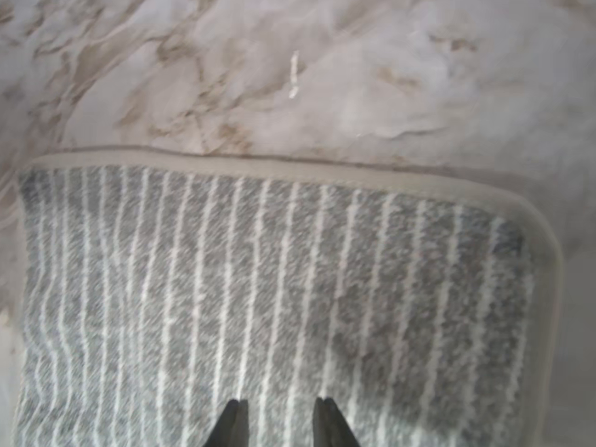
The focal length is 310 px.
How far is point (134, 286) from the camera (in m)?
0.157
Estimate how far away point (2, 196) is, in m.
0.189
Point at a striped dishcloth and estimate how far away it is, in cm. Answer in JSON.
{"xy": [278, 298], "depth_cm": 13.3}
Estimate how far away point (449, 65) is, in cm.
10.7
